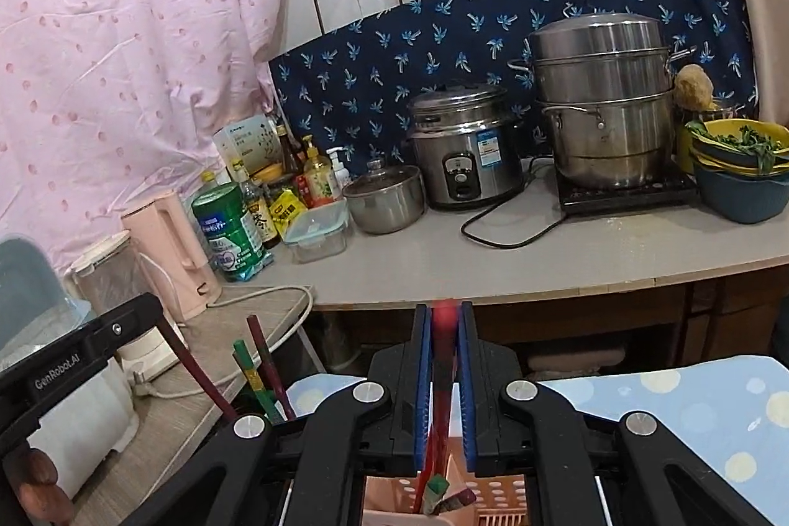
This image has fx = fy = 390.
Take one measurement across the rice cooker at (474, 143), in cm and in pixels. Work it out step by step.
Real size ~ 22.4 cm
Endpoints: (417, 158), (513, 134)
Size in pixels = sqrt((513 - 417)**2 + (158 - 134)**2) = 99 px
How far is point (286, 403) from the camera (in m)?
0.259
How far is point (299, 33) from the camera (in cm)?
114.1
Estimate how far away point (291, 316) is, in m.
0.583
